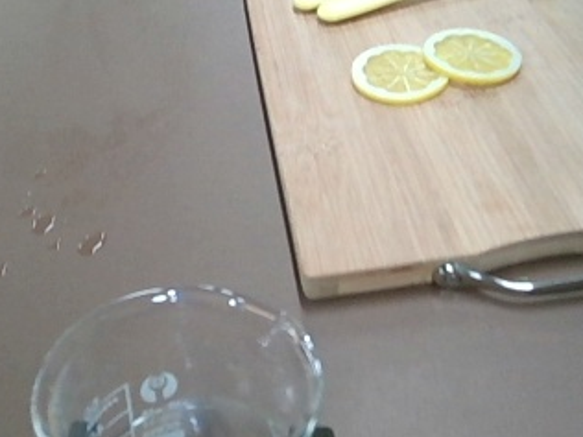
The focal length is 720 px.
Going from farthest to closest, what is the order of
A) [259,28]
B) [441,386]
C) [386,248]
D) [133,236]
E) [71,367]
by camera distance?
[259,28]
[133,236]
[386,248]
[441,386]
[71,367]

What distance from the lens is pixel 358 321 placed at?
0.32 m

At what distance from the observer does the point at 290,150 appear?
1.264 feet

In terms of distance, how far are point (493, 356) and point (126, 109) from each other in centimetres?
27.4

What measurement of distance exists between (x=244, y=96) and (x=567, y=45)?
19.8 centimetres

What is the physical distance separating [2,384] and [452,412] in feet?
0.63

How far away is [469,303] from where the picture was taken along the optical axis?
0.33 m

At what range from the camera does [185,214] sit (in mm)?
379

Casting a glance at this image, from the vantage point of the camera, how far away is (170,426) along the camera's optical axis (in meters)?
0.18

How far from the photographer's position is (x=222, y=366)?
0.612 ft

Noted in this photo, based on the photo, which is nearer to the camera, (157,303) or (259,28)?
(157,303)

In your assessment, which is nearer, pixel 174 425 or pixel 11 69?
pixel 174 425

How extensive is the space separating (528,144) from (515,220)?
2.23 inches

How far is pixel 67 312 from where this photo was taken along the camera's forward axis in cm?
33.7

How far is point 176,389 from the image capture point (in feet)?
0.60

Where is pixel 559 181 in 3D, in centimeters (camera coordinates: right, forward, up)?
(12.9, 35.3, 1.8)

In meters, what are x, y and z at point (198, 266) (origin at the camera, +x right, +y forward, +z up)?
(-0.046, 0.352, -0.024)
